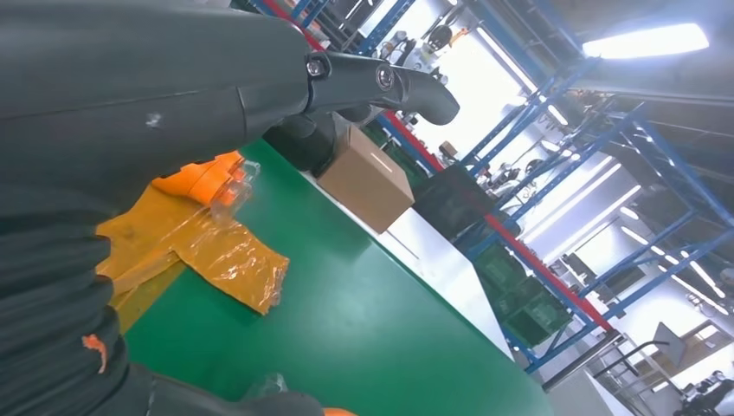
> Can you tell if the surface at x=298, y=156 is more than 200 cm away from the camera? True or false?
false
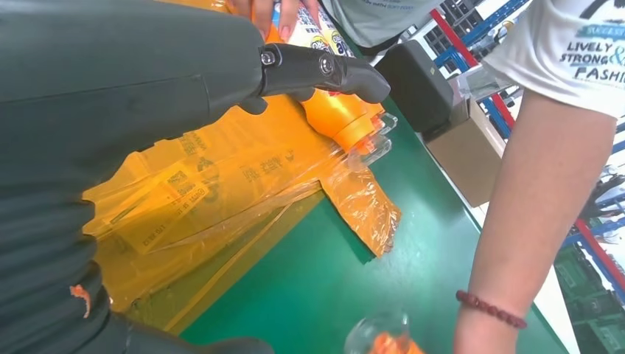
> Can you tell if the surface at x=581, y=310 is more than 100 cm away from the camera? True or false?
true
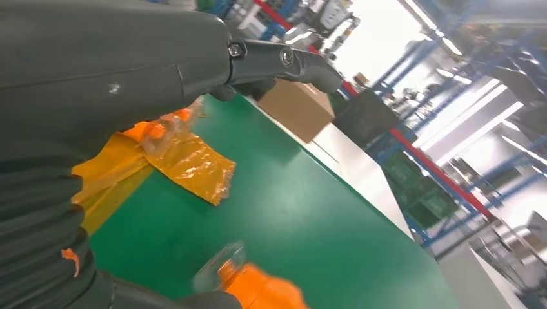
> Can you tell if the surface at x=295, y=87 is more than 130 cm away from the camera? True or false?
false
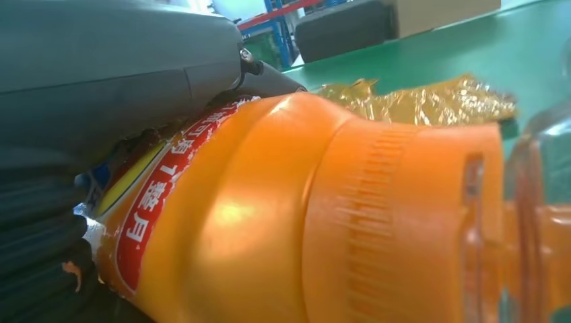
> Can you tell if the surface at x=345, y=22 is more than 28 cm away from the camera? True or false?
true
